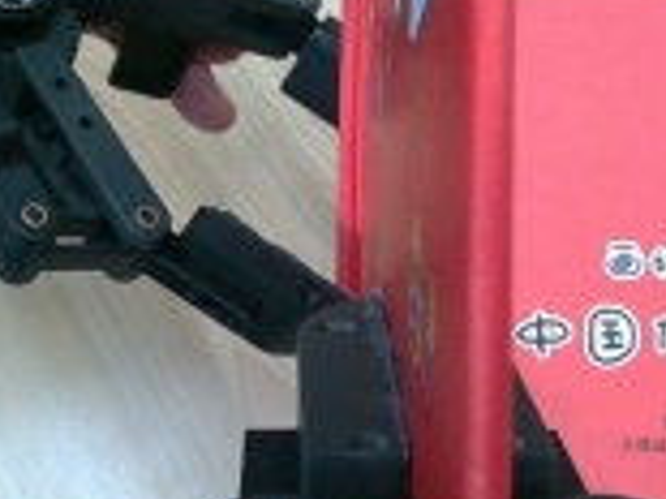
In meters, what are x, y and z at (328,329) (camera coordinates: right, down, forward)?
(-0.001, 0.010, 0.114)

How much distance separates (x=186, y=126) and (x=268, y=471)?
11.75 inches

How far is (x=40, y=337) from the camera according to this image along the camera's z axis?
37.4 centimetres

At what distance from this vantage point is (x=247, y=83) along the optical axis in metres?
0.37

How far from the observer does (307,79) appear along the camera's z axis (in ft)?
0.79

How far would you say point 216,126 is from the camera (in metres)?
0.26

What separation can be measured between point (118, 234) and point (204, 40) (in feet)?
0.22

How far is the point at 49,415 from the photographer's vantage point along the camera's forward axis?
0.36m

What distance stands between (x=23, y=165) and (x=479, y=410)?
146 millimetres

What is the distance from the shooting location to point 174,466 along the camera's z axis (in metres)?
0.34

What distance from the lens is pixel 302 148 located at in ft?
1.17

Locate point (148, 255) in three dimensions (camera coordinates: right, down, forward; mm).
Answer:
(-38, 1, 193)

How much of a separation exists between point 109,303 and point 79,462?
0.206 feet

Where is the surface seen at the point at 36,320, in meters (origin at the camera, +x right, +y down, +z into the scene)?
(-0.121, 0.029, 0.377)

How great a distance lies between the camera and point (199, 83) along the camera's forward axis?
0.25 meters

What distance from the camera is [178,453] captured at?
0.34 m

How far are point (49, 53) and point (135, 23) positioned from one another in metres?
0.04
